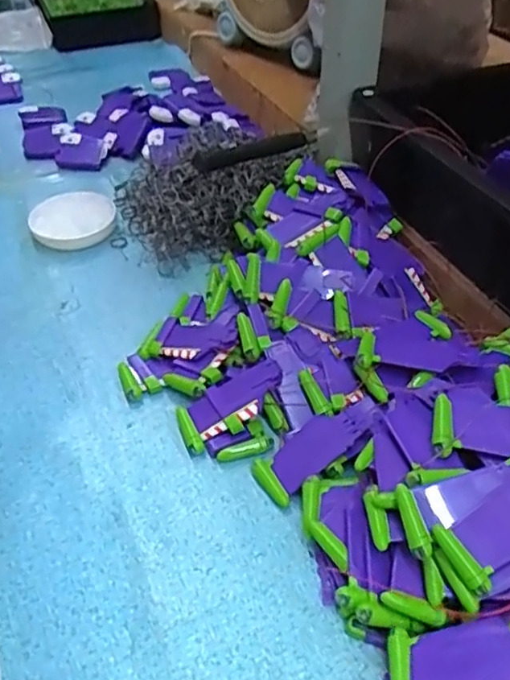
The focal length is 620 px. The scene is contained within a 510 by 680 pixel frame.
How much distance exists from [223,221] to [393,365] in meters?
0.269

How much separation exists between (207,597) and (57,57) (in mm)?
996

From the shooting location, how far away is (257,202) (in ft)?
1.901

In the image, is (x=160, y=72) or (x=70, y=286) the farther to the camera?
(x=160, y=72)

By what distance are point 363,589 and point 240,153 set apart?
417 millimetres

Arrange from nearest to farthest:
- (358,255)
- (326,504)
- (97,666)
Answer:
(97,666) < (326,504) < (358,255)

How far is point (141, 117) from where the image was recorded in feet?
2.761

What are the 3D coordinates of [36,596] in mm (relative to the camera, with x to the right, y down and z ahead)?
(-140, 165, 394)

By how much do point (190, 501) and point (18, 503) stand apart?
12.1cm

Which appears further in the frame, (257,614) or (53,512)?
(53,512)

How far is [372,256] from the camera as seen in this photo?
0.545 m

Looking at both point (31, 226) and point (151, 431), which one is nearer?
point (151, 431)

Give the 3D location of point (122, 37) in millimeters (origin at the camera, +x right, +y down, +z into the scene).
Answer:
(-240, -551, 1158)

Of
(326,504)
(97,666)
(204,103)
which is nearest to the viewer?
(97,666)

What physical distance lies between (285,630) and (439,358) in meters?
0.223

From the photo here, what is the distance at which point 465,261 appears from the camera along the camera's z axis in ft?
1.693

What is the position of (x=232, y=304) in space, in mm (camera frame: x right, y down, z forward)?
(-19, -30, 543)

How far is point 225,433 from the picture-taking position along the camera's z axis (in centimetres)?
46.6

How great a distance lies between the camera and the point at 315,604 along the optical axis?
0.383 m

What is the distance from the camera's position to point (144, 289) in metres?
0.619

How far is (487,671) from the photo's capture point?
0.309 meters

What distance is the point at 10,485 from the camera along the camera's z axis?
45.2 centimetres

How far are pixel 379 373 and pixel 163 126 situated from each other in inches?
20.88
